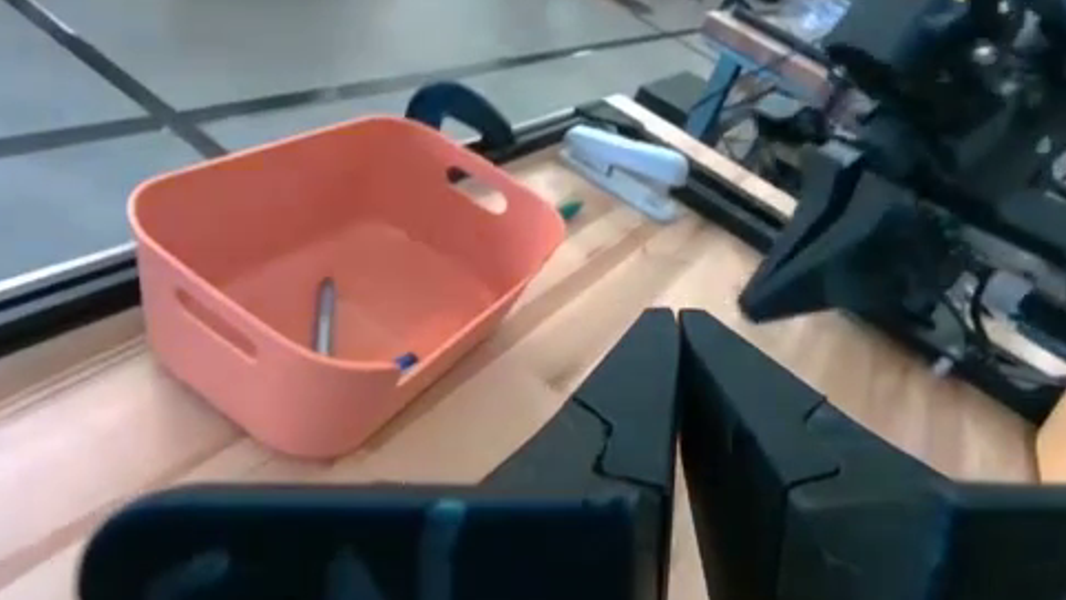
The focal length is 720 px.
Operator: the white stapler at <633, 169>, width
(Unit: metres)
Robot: 0.054m
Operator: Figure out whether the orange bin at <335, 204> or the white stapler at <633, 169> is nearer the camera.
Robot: the orange bin
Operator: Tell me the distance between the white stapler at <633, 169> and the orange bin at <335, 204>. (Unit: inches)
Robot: 11.7in
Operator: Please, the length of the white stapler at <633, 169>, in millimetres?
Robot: 113mm
